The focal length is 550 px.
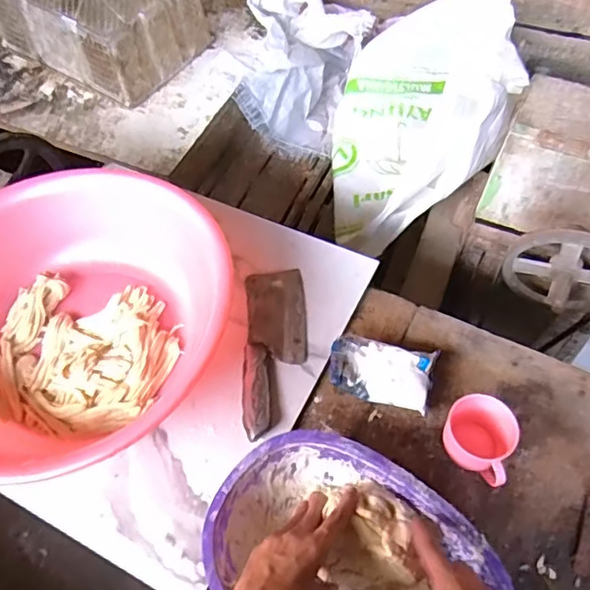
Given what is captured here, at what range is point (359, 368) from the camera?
0.70 metres

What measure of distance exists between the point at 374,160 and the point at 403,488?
846 mm

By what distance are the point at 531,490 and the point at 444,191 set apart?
2.057 feet

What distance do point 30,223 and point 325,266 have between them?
42.0 cm

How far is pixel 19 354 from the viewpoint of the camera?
0.72 metres

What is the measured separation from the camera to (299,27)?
149.4 cm

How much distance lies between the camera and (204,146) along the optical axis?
145.6 cm

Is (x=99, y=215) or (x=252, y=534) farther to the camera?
(x=99, y=215)

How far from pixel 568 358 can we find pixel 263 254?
2.490 ft

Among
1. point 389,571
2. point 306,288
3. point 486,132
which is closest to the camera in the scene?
point 389,571

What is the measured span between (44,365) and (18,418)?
0.07 m

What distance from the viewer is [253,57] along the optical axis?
139.6cm

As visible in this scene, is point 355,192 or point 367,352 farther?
point 355,192

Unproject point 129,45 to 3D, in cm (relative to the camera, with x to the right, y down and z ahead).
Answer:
(-38.3, -57.6, 127.3)

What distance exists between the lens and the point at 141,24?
129.5 cm

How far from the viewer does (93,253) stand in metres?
0.80

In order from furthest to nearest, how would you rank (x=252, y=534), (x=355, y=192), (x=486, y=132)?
(x=355, y=192), (x=486, y=132), (x=252, y=534)

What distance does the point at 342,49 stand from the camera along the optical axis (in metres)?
1.58

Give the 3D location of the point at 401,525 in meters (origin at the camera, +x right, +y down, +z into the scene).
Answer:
(0.108, 0.234, 0.561)

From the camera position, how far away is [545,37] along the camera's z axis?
4.994ft

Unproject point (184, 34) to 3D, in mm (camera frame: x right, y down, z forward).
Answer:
(-285, -670, 1420)

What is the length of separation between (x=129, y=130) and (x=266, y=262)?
2.240ft

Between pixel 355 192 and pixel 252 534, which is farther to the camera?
pixel 355 192
